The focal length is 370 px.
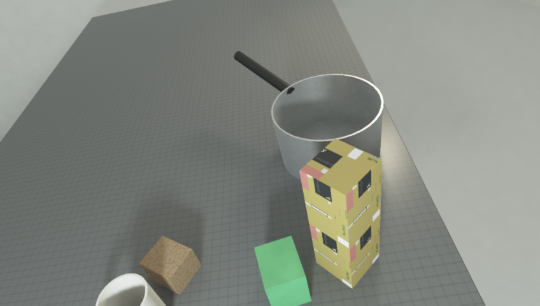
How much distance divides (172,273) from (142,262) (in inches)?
2.35

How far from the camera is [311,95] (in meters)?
0.771

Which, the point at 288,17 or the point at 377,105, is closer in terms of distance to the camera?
the point at 377,105

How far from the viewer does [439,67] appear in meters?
2.291

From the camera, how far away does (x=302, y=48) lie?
1.078 meters

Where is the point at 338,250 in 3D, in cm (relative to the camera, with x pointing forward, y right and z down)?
(49.0, 9.0, 12.9)

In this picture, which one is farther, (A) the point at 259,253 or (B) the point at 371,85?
(B) the point at 371,85

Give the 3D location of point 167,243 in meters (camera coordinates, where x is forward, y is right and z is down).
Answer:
(0.592, -0.164, 0.143)

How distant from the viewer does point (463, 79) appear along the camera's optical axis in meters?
2.160

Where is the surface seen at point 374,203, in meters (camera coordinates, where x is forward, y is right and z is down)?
(0.464, 0.131, 0.063)

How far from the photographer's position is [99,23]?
61.30 inches

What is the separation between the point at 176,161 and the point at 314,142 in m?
0.345

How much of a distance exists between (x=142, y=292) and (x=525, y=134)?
188.5cm

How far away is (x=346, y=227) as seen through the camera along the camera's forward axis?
438mm

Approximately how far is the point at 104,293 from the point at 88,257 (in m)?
0.195

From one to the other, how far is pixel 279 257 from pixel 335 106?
15.24 inches

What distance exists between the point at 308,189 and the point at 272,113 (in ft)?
0.867

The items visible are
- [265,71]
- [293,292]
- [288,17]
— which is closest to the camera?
[293,292]

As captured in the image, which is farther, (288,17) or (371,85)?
(288,17)

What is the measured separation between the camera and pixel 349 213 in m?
0.420

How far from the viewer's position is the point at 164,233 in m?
0.672

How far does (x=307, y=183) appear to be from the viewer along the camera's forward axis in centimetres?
44.1

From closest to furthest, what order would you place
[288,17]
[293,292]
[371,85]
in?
1. [293,292]
2. [371,85]
3. [288,17]
